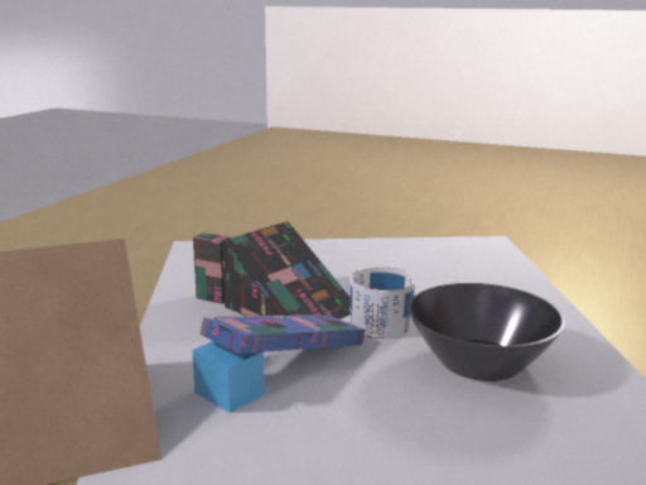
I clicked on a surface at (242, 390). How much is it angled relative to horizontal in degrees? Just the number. 90
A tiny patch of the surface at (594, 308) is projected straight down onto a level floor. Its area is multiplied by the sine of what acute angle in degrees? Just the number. 90
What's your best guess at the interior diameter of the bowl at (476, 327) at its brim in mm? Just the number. 118
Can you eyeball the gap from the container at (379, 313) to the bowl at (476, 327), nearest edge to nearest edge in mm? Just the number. 11
